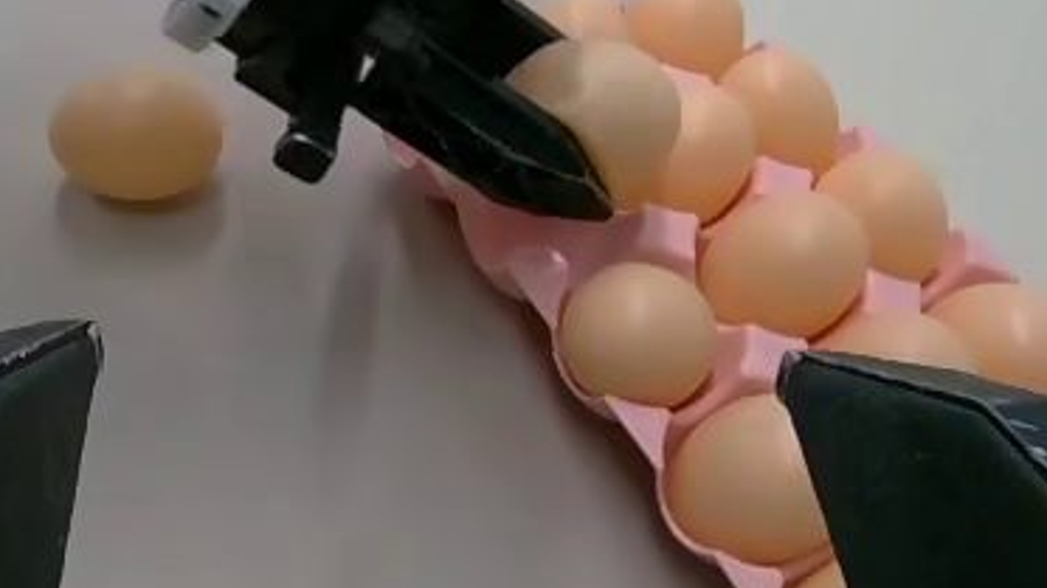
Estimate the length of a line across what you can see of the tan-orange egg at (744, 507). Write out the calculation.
True size ~ 3.7 cm
Edges: (713, 414), (763, 563)
Apparent size = sqrt((763 - 713)**2 + (563 - 414)**2) = 157 px
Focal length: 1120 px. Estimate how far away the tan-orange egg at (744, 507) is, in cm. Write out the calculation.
Depth = focal length * true size / apparent size = 1120 * 3.7 / 157 = 26.4 cm
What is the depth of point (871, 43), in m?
0.427
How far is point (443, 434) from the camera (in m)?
0.302
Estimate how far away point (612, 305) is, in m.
0.278
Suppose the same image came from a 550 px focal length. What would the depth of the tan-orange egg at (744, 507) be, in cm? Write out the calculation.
Depth = focal length * true size / apparent size = 550 * 3.7 / 157 = 13.0 cm
